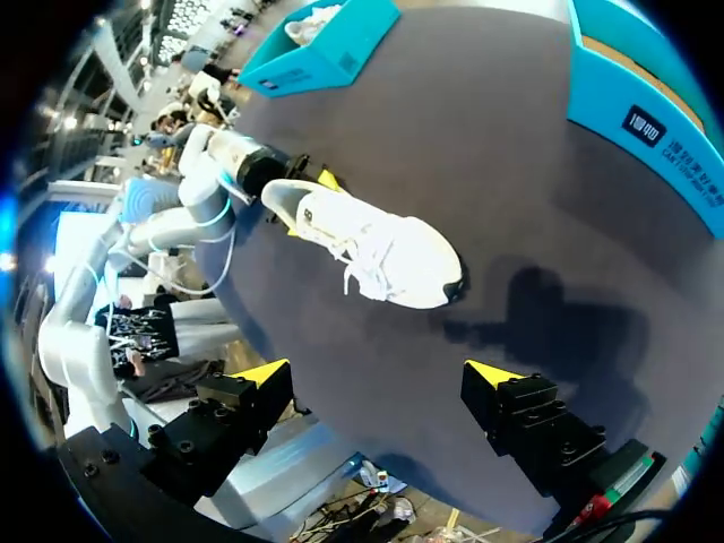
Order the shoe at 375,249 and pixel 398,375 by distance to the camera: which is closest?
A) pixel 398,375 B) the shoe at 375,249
B
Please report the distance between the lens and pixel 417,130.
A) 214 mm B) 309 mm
B
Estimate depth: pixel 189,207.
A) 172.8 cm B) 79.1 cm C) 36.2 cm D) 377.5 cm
C
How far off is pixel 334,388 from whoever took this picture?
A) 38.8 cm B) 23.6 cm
A
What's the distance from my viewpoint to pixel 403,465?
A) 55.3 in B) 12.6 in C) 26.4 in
B
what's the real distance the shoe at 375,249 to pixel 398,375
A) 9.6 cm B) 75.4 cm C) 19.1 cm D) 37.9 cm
C
